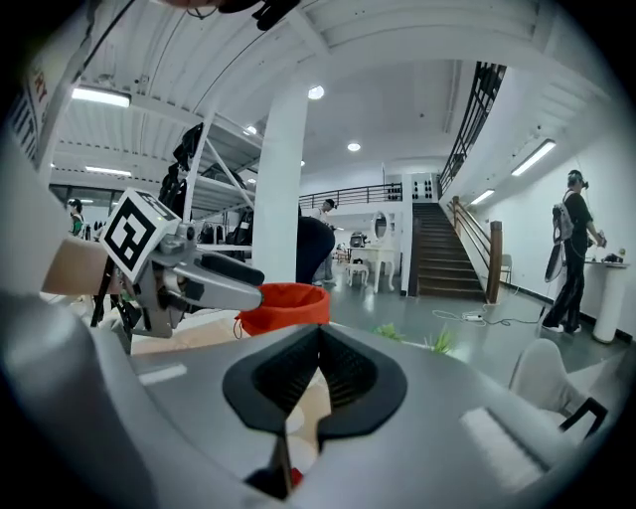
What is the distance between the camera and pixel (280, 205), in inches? 39 in
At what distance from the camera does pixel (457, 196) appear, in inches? 126 in
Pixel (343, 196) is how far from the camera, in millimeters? 6821 mm
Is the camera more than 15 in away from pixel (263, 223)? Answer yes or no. yes
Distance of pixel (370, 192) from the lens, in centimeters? 652 cm
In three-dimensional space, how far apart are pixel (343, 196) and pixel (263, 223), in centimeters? 645 cm
